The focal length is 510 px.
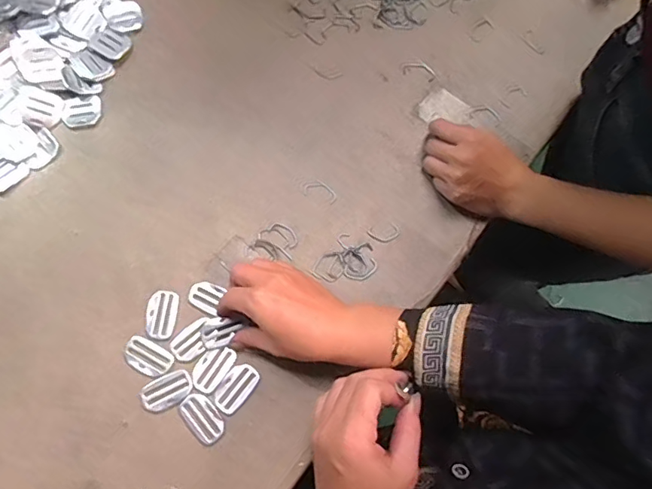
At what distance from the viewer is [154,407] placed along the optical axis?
17.87 inches

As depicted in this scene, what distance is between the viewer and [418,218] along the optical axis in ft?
1.698

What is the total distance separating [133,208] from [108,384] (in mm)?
170

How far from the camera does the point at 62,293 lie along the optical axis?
48.2 centimetres

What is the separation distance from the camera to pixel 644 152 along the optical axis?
428 millimetres

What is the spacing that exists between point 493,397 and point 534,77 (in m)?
0.376

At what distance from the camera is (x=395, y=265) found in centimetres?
50.2

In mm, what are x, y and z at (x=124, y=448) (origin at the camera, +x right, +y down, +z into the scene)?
(-177, 179, 444)

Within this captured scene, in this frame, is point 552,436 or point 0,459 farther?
point 0,459

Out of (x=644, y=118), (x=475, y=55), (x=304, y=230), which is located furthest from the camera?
(x=475, y=55)

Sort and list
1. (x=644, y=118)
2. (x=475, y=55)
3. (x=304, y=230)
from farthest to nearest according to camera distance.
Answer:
1. (x=475, y=55)
2. (x=304, y=230)
3. (x=644, y=118)

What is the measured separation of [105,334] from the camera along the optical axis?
18.58 inches

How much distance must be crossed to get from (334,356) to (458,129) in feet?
0.826

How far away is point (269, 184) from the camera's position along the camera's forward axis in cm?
52.2

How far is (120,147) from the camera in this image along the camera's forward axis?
1.732ft

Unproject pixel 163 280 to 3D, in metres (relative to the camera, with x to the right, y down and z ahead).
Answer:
(-0.157, 0.035, 0.489)

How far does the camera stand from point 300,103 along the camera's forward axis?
547 mm

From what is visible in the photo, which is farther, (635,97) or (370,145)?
(370,145)

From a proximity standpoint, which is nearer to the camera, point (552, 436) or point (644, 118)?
point (552, 436)

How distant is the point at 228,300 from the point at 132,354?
0.114 m

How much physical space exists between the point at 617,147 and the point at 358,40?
294mm

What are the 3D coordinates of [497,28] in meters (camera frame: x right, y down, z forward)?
(0.199, -0.252, 0.588)

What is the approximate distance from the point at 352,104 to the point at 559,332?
317 mm
